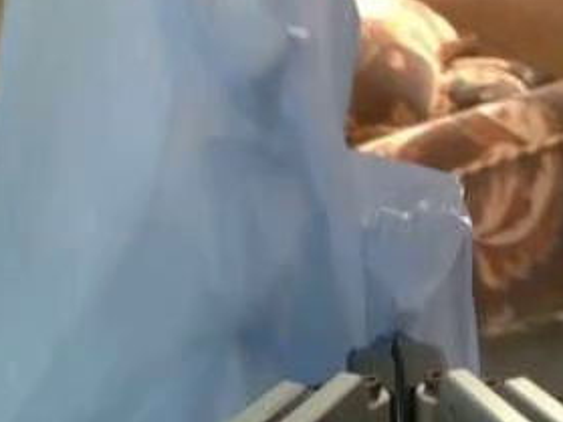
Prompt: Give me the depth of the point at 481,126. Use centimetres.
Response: Approx. 83.8 centimetres

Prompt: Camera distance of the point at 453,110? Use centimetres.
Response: Approx. 125.9 centimetres

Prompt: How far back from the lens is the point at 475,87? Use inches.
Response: Approx. 51.4 inches

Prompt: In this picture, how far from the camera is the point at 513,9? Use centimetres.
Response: Approx. 156.9 centimetres

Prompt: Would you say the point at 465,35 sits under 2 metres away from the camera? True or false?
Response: True

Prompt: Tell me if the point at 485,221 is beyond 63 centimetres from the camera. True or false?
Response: True

